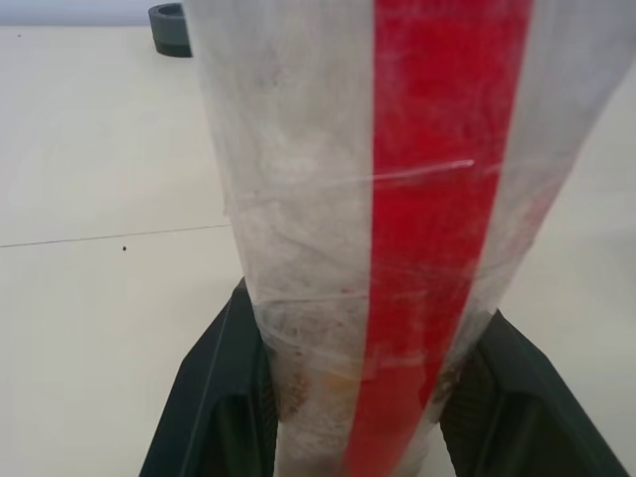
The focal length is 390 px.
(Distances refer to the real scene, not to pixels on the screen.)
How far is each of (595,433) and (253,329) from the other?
55mm

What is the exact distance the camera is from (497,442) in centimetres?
6.2

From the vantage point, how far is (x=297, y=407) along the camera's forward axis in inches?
2.63

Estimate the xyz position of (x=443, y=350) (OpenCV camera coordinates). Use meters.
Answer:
(0.019, 0.017, 0.062)

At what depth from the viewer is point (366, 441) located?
0.229 feet

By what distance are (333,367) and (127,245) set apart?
0.585 feet

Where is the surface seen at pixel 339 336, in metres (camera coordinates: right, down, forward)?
(0.003, 0.014, 0.058)

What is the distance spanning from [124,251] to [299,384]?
0.556 ft

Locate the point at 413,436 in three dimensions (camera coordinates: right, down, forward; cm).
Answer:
(1.7, 3.6, 7.1)

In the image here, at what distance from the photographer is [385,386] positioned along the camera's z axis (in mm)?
62

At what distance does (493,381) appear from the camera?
0.197 feet

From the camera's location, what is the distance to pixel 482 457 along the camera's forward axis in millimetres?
62

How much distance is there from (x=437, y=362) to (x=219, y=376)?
0.034 m

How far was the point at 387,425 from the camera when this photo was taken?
68 mm

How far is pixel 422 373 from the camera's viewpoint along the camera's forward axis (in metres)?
0.062

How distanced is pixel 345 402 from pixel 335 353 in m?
0.011

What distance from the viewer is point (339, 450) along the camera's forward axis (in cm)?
7.1
